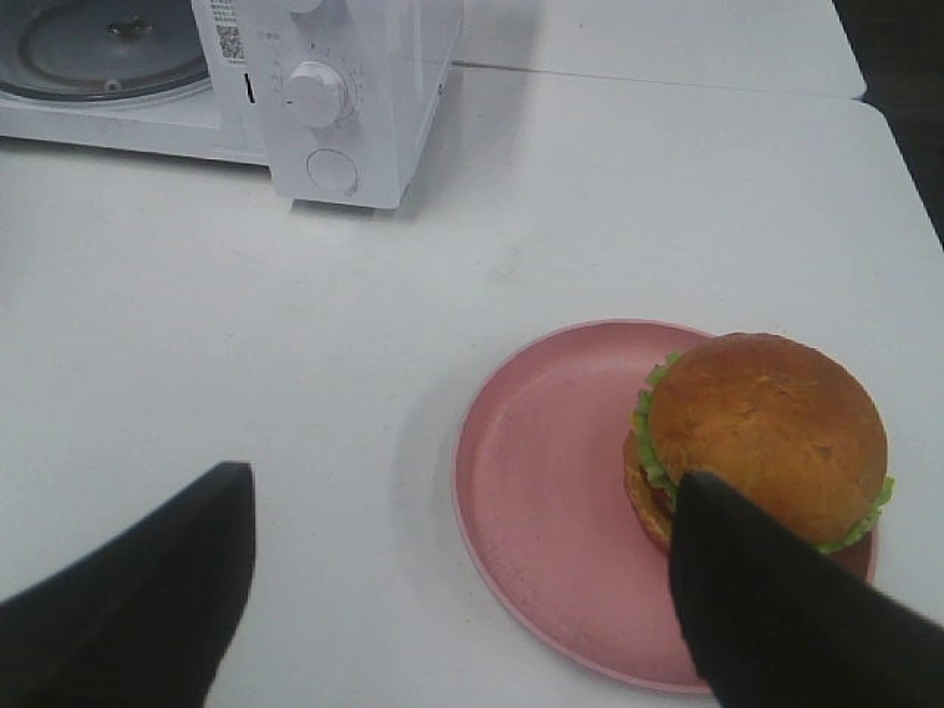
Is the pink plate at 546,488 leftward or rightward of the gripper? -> For the pink plate at 546,488, it's right.
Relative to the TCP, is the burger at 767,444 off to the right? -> yes
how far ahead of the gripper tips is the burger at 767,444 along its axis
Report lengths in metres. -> 0.170 metres along the approach axis.
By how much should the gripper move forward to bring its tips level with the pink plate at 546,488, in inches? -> 9.3 inches.
